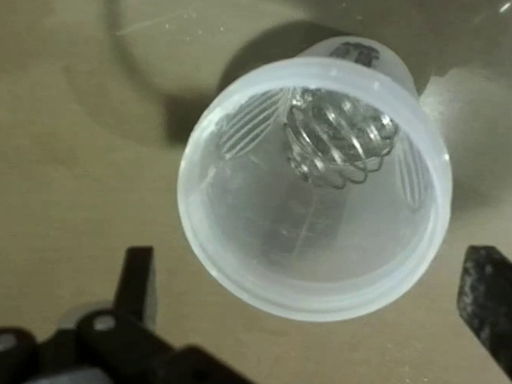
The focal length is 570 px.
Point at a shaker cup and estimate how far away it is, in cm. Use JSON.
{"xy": [309, 303], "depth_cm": 20.8}
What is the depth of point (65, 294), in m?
0.433
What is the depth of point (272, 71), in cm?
18.2
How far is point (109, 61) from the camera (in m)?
0.335
